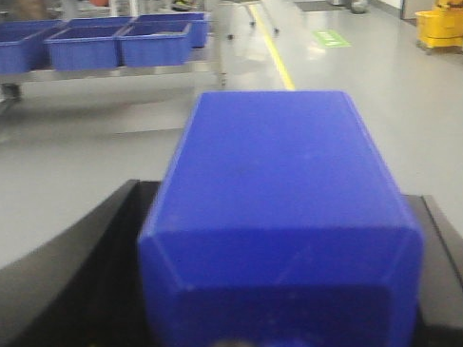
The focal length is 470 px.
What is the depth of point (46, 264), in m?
0.080
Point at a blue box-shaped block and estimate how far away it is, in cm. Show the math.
Pixel: (280, 235)
Opposite edges: (143, 229), (420, 230)
Apparent size = sqrt((420 - 143)^2 + (230 - 229)^2) = 277 px
Actual size ≈ 4.5 cm
Distance from the camera = focal length * actual size / apparent size = 470 * 4.5 / 277 = 7.6 cm
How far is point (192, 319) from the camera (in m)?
0.072
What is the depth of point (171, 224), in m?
0.076
